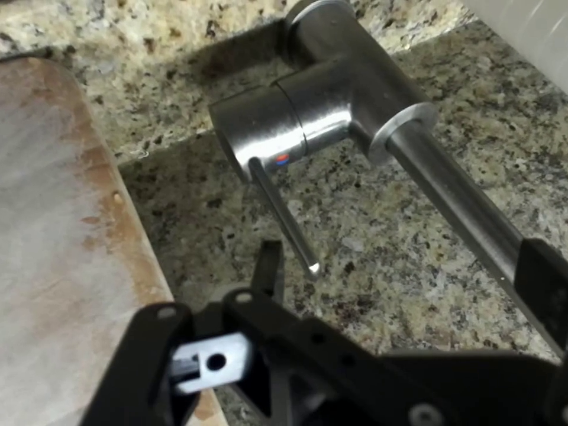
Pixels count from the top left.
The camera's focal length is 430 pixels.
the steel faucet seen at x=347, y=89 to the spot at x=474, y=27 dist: 0.19 m
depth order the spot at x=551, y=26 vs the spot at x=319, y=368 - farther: the spot at x=551, y=26
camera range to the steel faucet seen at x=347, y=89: 0.24 m
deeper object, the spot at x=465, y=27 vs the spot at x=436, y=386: the spot at x=465, y=27
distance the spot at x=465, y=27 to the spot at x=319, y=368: 0.36 m
